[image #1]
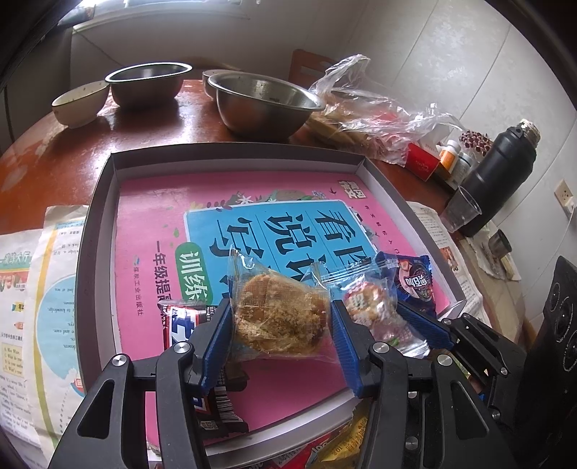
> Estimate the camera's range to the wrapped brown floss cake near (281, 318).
Approximately 0.102 meters.
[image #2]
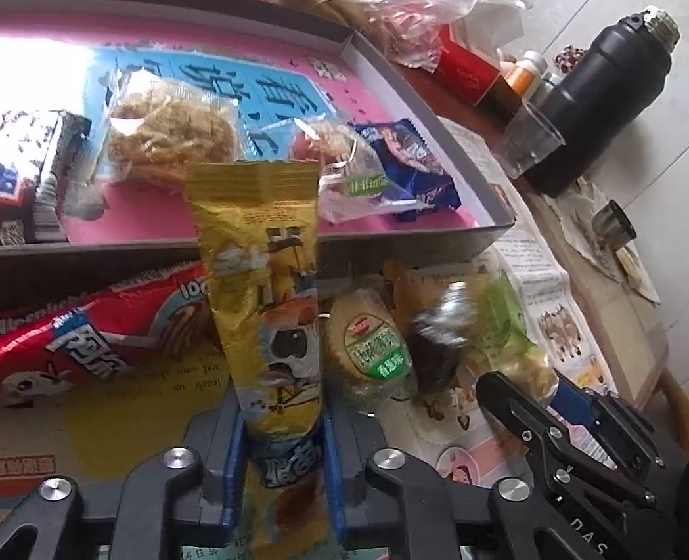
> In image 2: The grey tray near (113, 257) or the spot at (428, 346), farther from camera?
Looks like the spot at (428, 346).
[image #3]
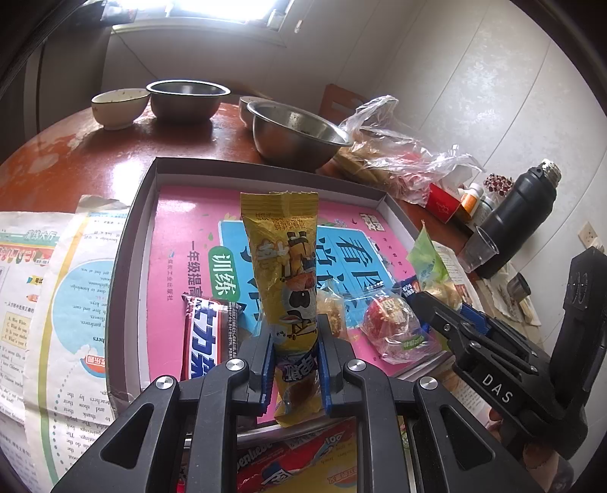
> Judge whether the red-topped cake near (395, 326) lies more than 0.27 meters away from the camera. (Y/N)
N
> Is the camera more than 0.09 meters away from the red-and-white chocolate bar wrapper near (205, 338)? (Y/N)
Y
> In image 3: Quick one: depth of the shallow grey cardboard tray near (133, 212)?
It's roughly 0.131 meters from the lens.
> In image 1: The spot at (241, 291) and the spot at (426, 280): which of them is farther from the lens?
The spot at (426, 280), by depth.
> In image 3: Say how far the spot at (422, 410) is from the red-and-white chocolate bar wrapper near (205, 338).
Estimated: 0.103 meters.
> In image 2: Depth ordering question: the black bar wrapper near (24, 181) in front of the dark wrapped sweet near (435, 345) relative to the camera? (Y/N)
Y
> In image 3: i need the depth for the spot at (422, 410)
It's about 0.054 meters away.
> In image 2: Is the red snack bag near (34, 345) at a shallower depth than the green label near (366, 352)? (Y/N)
Y
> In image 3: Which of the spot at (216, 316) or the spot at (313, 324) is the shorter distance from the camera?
The spot at (313, 324) is the nearer one.
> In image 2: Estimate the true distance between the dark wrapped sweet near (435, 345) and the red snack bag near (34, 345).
0.133 meters
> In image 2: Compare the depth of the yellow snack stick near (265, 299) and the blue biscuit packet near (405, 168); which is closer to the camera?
Pretty sure it's the yellow snack stick.
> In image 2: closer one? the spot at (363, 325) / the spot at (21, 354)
The spot at (21, 354) is closer to the camera.
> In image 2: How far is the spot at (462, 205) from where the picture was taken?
Its depth is about 0.261 meters.
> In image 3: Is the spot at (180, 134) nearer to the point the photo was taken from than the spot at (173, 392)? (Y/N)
N
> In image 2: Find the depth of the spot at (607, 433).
It's roughly 0.181 meters from the lens.
